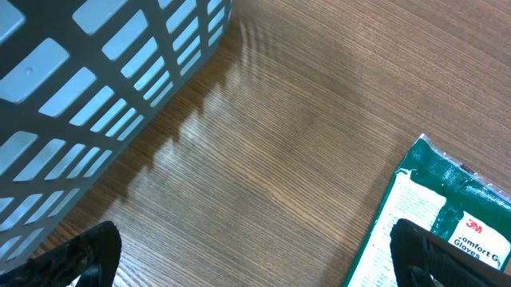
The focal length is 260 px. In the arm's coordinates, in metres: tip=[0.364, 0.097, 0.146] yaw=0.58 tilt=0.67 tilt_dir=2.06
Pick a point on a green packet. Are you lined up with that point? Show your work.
Green packet: at (439, 195)
Spot straight below the gripper: (243, 213)
Error right in the picture ~ 0.196 m
Error up in the picture ~ 0.018 m
Picture right, in the arm's axes = (cos(yaw), sin(yaw)) = (cos(0.58), sin(0.58)) = (0.836, 0.548)
Picture up, in the arm's axes = (-sin(yaw), cos(yaw)) = (-0.548, 0.836)
Move = error right * picture right + error up * picture up = 0.196 * (0.836, 0.548) + 0.018 * (-0.548, 0.836) = (0.154, 0.122) m
Goal = tip + move = (0.364, 0.097) + (0.154, 0.122) = (0.518, 0.219) m
Distance to move = sqrt(0.154**2 + 0.122**2) = 0.196 m
Lined up (within 0.02 m)? 0.196 >= 0.02, so no
